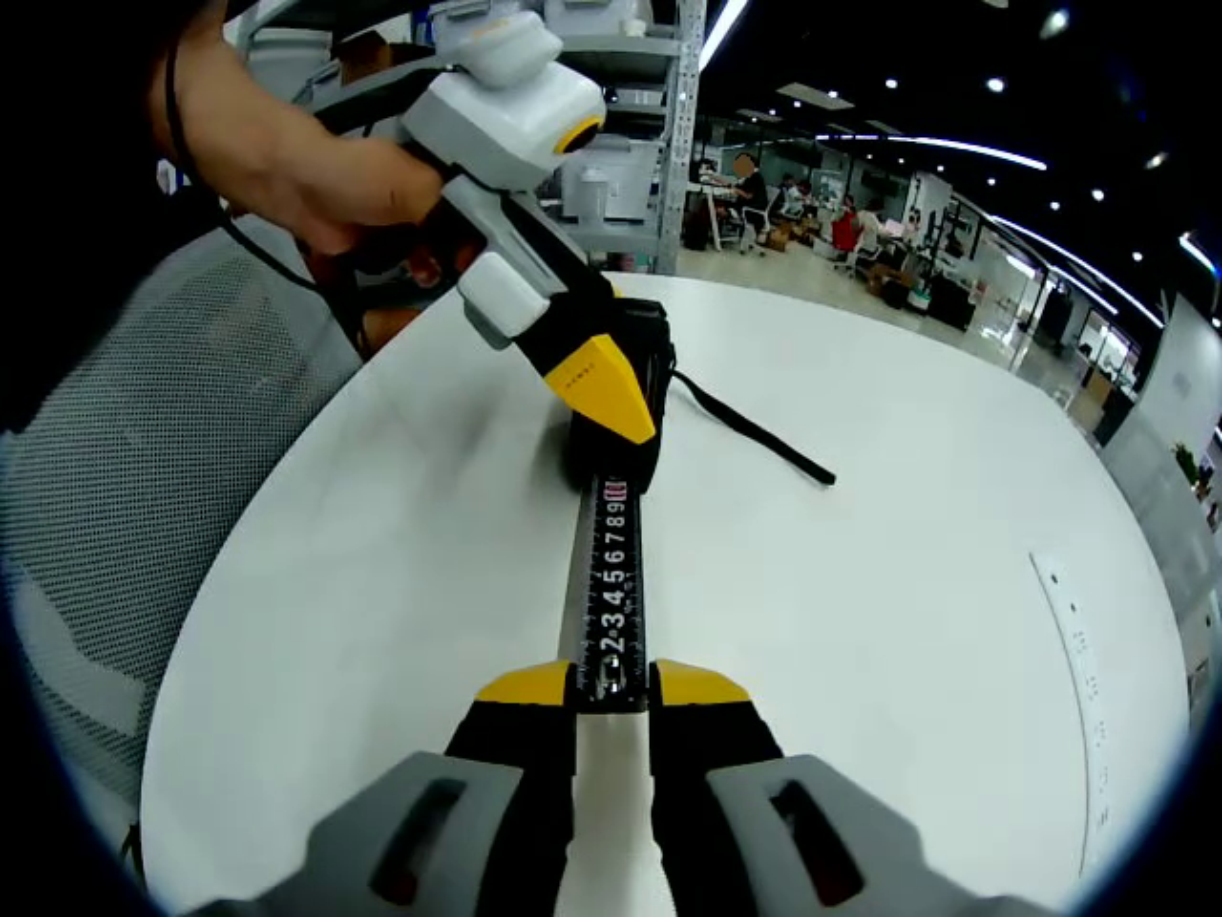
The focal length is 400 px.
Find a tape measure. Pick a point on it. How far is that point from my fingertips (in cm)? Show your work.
Where the fingertips would meet: at (629, 654), depth ≈ 12.5 cm
Tape measure: at (613, 667), depth ≈ 11.5 cm
Forward = object depth - fingertip depth = 11.5 - 12.5 = -1.0 cm
Right of the fingertips ≈ -0.5 cm
Down from the fingertips ≈ 0.0 cm
Distance = sqrt(forward^2 + right^2 + down^2) = sqrt((-1.0)^2 + (-0.5)^2 + 0.0^2) = 1.1 cm
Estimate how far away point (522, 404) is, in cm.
27.0
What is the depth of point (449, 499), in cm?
20.4
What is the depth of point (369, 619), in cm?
14.9
